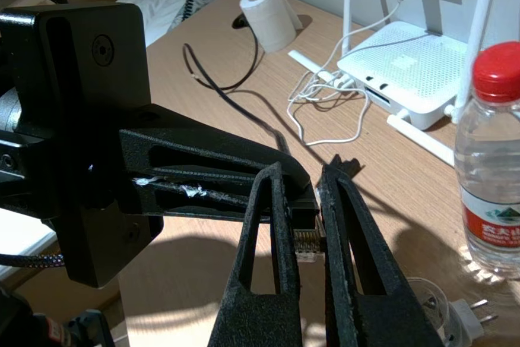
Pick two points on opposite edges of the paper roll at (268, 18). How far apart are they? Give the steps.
Real span: about 8.3 cm
Endpoints: (251, 28), (291, 6)
Span in pixels = sqrt((291 - 251)^2 + (28 - 6)^2) = 46 px
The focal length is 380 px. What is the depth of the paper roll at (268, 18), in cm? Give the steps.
Depth = focal length * real span / span in pixels = 380 * 8.3 / 46 = 68.6 cm
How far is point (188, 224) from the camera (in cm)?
52.3
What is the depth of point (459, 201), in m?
0.39
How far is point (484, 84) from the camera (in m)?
0.22
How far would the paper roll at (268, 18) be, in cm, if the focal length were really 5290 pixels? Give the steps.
Depth = focal length * real span / span in pixels = 5290 * 8.3 / 46 = 954.5 cm
